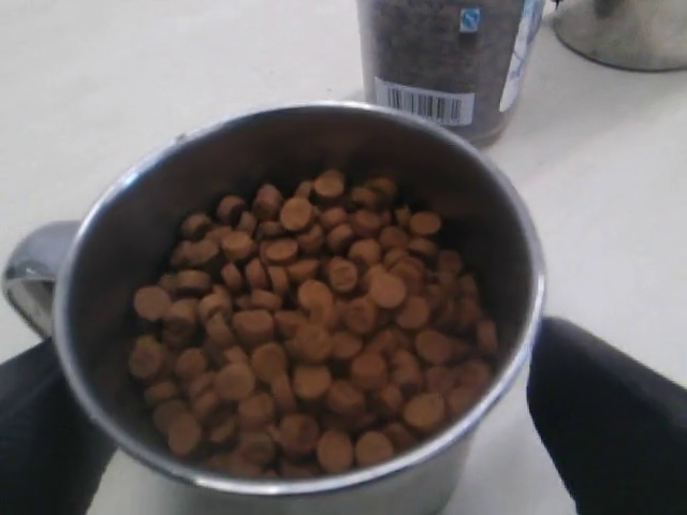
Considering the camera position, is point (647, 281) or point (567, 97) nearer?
point (647, 281)

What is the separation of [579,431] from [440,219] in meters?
0.05

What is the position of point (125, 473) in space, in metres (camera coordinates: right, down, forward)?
(-0.059, 0.065, 0.145)

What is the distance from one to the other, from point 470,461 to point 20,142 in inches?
9.08

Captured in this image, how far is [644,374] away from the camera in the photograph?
95 mm

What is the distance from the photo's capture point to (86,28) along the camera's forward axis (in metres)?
0.31

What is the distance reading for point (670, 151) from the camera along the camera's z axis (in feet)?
0.67

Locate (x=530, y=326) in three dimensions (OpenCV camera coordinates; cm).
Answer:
(3.1, 1.5, 8.6)

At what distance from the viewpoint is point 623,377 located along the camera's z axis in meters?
0.09

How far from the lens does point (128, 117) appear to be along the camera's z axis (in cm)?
24.8

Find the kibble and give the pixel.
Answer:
(312,334)

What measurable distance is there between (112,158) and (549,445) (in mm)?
201

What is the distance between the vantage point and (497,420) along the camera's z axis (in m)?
0.15

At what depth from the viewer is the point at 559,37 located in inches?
9.98

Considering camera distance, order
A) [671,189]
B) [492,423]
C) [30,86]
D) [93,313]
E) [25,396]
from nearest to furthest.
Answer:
[25,396], [93,313], [492,423], [671,189], [30,86]

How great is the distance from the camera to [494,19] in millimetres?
169

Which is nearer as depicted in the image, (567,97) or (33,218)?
(33,218)

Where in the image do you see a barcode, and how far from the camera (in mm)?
(424, 102), 199 mm

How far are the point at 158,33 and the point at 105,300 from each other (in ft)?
0.77
